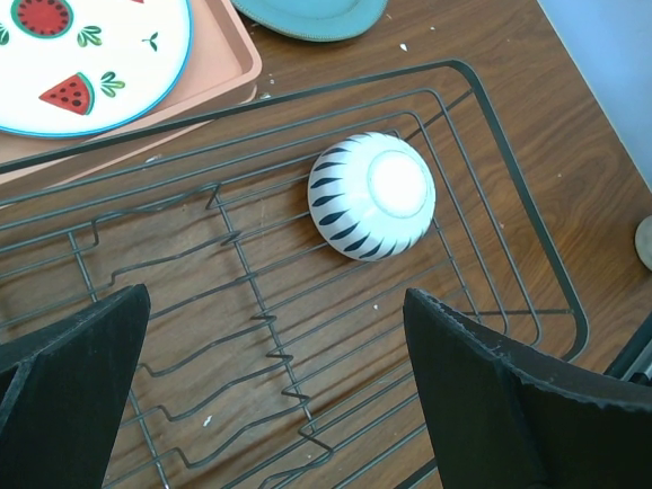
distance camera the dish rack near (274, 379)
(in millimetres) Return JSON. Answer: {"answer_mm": 352}
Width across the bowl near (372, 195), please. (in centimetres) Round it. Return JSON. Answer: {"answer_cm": 10}
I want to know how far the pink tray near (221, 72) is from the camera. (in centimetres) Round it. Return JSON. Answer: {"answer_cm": 38}
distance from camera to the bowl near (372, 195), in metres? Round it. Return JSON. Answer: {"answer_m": 0.34}
